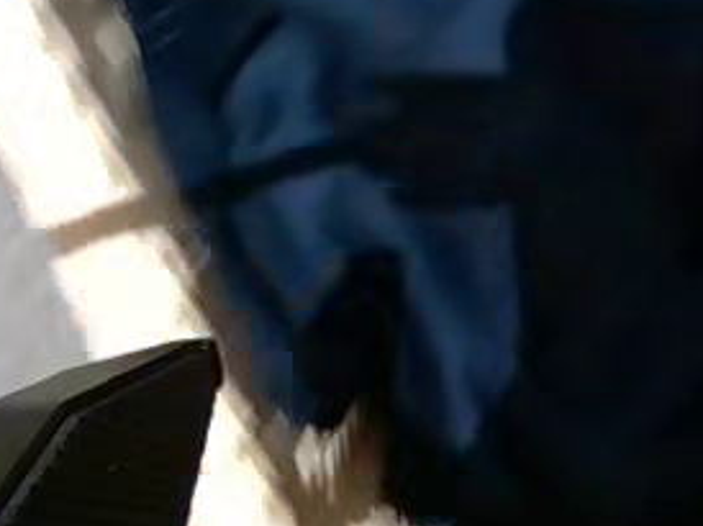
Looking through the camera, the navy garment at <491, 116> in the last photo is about 18 centimeters away.
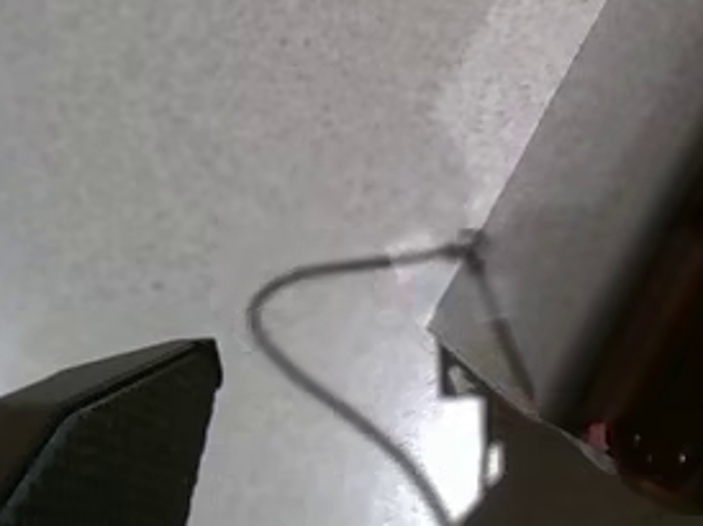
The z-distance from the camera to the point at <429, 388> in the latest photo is 53 centimeters.
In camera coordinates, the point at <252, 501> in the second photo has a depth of 54 centimeters.
